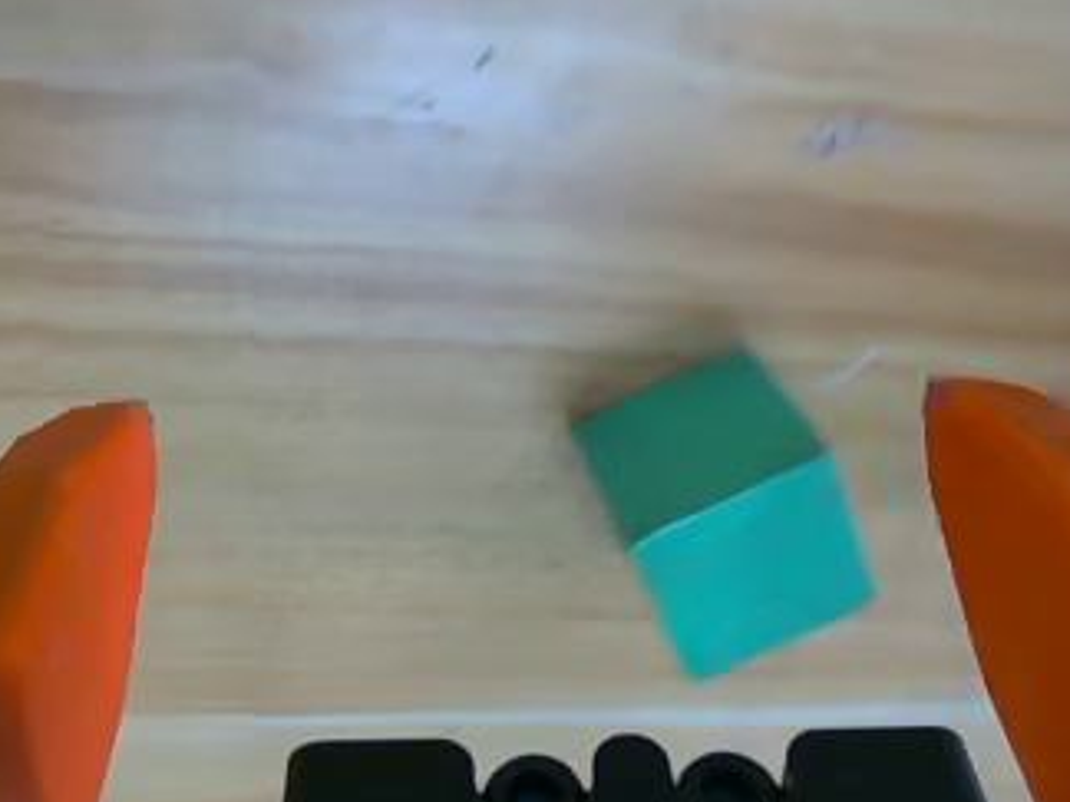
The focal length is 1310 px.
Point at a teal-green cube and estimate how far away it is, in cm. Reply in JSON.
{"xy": [718, 480], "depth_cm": 23.5}
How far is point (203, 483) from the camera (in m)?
0.255
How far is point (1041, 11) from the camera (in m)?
0.237
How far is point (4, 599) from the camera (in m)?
0.098
